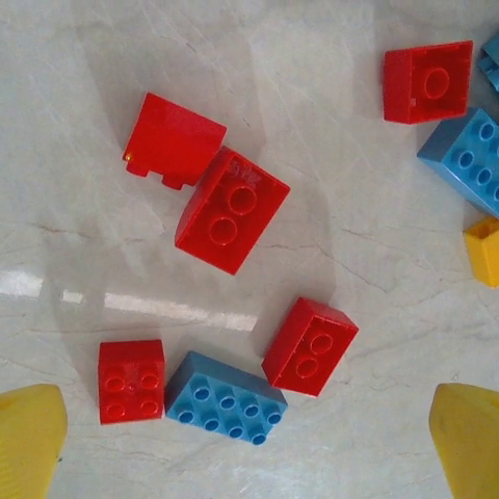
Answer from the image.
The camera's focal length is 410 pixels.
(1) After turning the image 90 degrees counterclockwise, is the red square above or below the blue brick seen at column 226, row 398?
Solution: below
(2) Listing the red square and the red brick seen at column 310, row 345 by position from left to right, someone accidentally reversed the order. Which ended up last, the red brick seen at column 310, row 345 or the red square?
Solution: the red square
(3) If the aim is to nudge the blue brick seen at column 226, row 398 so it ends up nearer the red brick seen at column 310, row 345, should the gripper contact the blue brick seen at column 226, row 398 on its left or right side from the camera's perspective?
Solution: left
